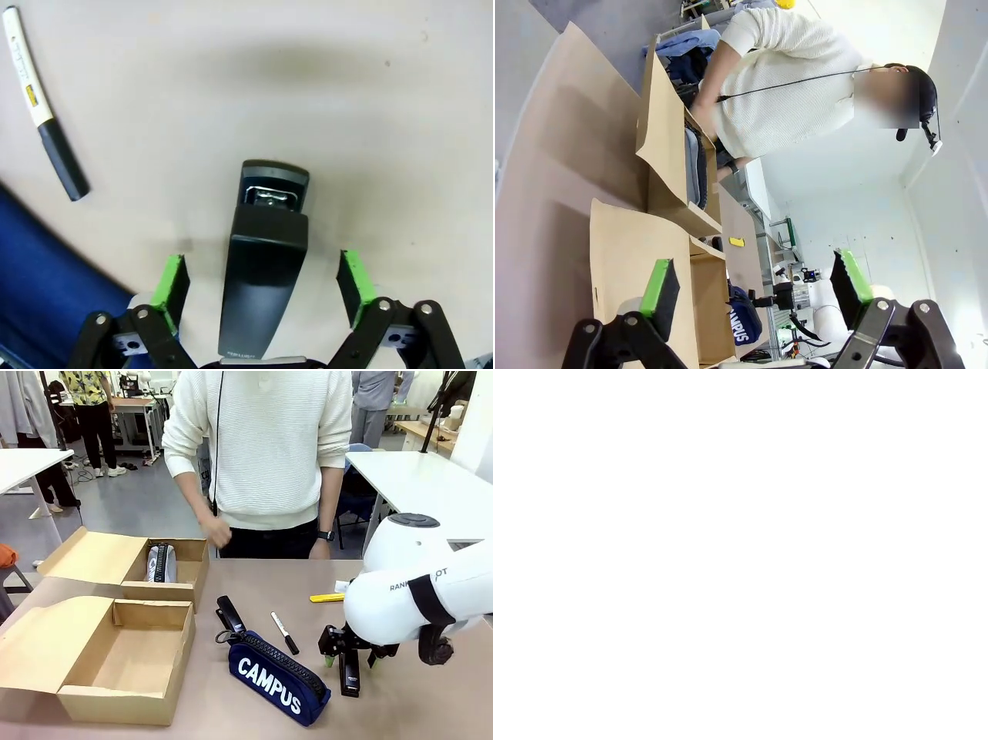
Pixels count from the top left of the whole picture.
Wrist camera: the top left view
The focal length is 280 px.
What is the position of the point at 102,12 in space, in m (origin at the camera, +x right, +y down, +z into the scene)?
(-0.074, -0.092, 0.111)

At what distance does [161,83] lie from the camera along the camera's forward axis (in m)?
0.125

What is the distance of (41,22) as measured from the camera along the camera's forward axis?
112 millimetres

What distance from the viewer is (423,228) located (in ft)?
0.468

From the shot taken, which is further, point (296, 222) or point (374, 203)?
point (374, 203)

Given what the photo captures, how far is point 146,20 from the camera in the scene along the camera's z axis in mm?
113

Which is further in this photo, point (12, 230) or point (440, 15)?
point (12, 230)

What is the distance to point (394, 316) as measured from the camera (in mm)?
87

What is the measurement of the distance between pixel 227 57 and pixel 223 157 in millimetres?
49

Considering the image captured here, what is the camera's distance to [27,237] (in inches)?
5.94

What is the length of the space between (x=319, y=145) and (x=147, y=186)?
0.303ft

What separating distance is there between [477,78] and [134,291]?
0.256 meters

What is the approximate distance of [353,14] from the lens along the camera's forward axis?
0.104 metres

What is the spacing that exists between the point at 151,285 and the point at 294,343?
0.113 m

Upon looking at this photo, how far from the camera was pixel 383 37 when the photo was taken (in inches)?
4.20

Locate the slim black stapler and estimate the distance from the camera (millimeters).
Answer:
[264,246], 109 millimeters

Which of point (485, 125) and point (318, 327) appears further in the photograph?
point (318, 327)

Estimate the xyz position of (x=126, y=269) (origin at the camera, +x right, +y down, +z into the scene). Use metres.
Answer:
(-0.081, 0.054, 0.173)
